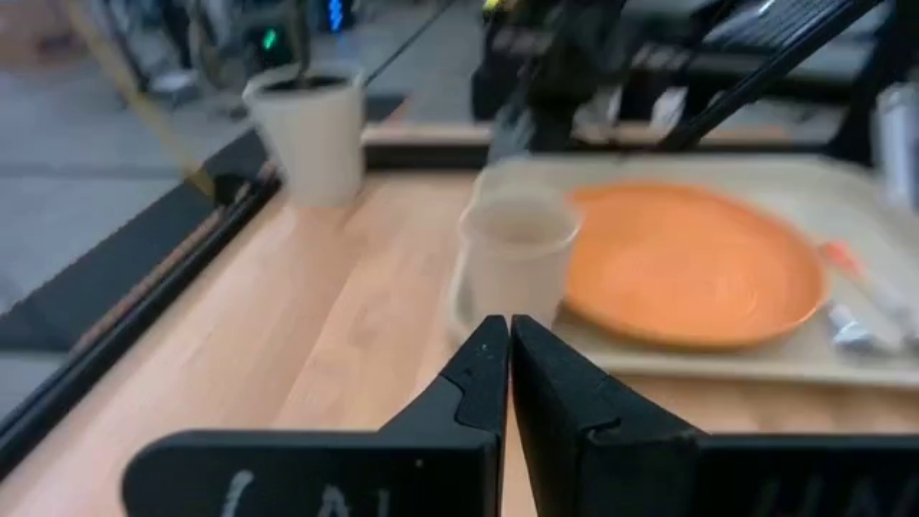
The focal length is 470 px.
Because of the tray near (812,188), which side of the frame is the safe lane, left or right?
A) left B) right

A) left

Which side should I shove the tray near (812,188) from, right or left, so it slides out of the frame across the more distant side edge?
A) right B) left

A) right

